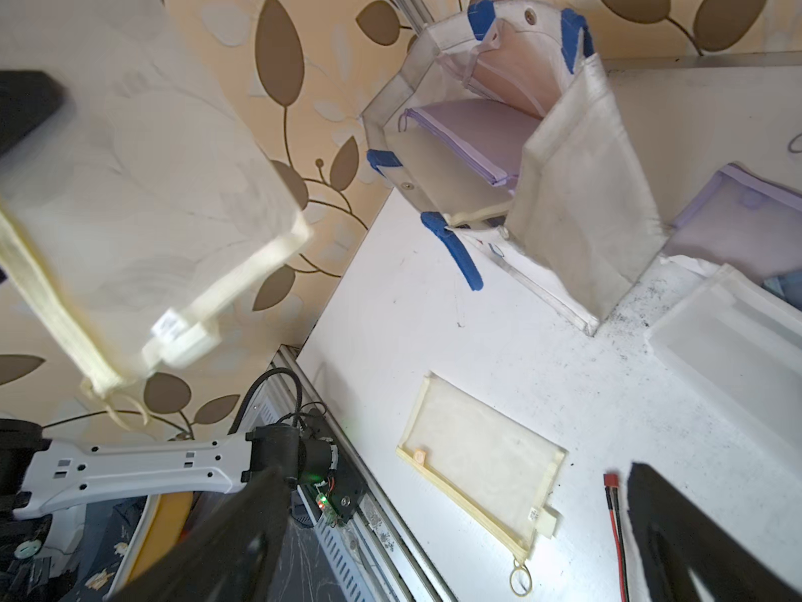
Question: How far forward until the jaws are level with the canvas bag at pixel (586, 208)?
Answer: 0.255 m

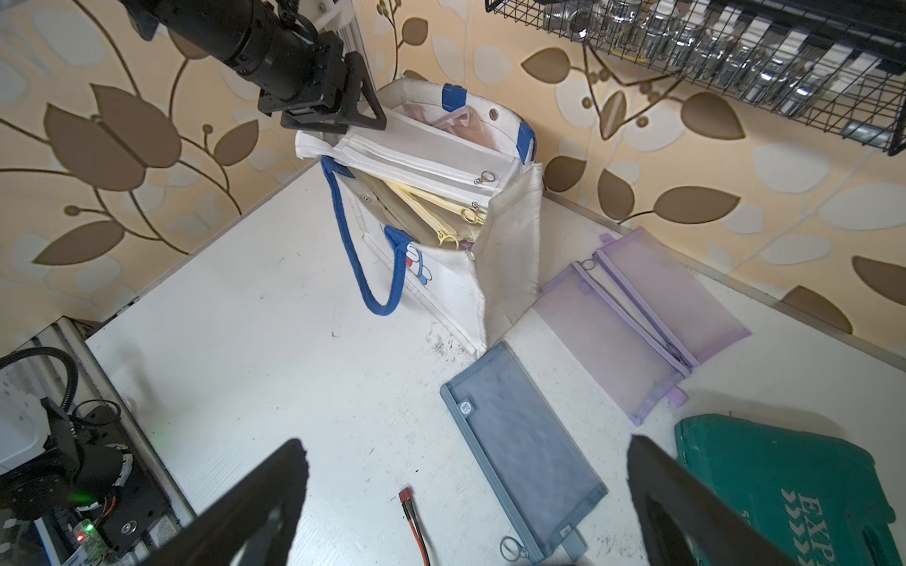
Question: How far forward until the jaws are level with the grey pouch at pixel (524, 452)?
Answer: 0.220 m

